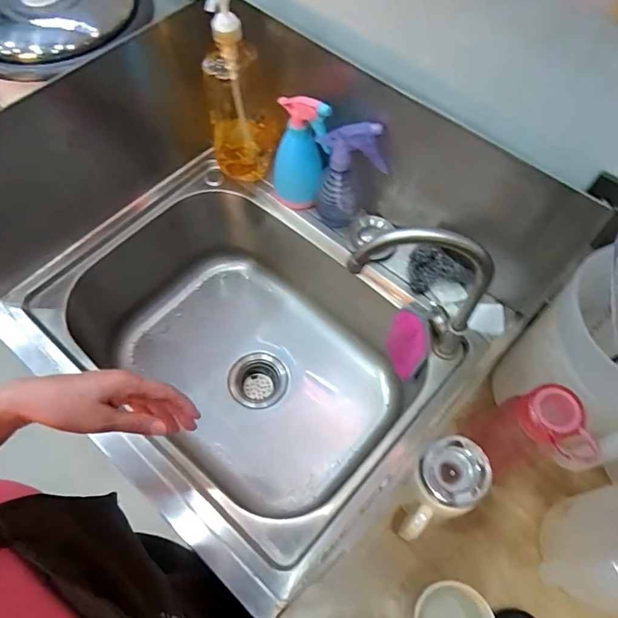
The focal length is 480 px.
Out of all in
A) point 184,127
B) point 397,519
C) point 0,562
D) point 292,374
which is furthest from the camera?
point 292,374

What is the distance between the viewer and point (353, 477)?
2.086ft

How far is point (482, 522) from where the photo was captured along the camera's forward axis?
617 millimetres

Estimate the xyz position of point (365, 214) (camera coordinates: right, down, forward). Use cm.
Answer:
(9.4, -15.6, 80.3)

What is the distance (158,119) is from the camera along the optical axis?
774 mm

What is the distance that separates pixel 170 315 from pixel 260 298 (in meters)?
0.18

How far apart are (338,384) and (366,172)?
38.7cm

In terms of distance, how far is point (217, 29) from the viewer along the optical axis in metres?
0.66

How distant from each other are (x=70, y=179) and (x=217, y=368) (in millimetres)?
412

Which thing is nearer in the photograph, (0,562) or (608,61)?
(0,562)

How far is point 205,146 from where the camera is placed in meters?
0.85

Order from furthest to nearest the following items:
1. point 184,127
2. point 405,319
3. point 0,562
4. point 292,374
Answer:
point 292,374
point 184,127
point 405,319
point 0,562

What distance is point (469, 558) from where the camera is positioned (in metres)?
0.60

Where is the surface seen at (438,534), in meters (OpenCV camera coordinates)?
(0.167, 0.290, 0.605)

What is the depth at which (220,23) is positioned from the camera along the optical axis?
25.67 inches

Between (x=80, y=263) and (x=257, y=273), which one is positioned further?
(x=257, y=273)

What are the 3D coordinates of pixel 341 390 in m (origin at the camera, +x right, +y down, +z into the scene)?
(0.061, 0.152, 0.886)

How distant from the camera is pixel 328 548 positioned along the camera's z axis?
585 mm

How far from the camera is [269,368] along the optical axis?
3.139 feet

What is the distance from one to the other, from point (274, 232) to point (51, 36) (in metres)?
0.46

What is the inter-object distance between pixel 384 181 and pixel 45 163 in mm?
525

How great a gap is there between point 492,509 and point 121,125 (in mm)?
776
